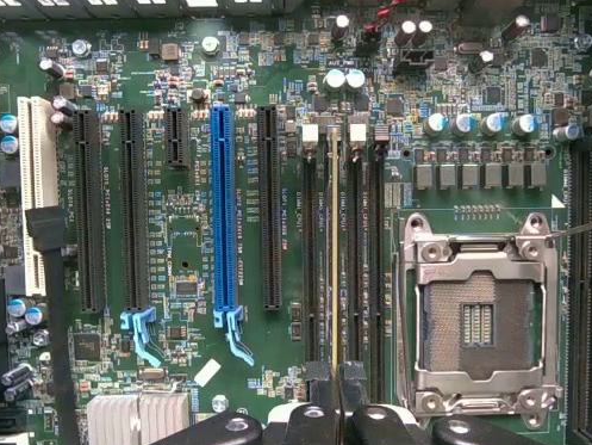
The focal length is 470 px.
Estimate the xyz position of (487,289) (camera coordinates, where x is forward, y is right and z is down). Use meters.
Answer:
(0.214, 0.089, 0.031)

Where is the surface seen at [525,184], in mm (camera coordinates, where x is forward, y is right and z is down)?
(212, 105, -17)

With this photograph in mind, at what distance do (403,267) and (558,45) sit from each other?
0.126 meters

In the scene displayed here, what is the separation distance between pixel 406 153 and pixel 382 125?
24 millimetres

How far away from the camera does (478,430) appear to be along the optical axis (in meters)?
0.097

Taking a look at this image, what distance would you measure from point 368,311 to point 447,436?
0.396ft

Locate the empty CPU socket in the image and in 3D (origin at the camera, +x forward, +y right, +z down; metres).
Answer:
[474, 313], at (0.216, 0.083, 0.042)

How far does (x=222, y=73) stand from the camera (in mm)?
215

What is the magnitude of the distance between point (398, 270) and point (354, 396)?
3.69 inches

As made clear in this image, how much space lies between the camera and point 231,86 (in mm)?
215

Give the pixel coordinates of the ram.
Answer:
(334, 251)

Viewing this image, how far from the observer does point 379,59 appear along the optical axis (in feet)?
0.706

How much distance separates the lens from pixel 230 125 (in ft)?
0.680

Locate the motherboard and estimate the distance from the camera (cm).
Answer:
(178, 222), 21.7 cm

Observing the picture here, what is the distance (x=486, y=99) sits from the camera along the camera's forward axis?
216 mm

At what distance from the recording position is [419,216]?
216mm

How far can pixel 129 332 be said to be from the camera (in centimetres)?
21.8
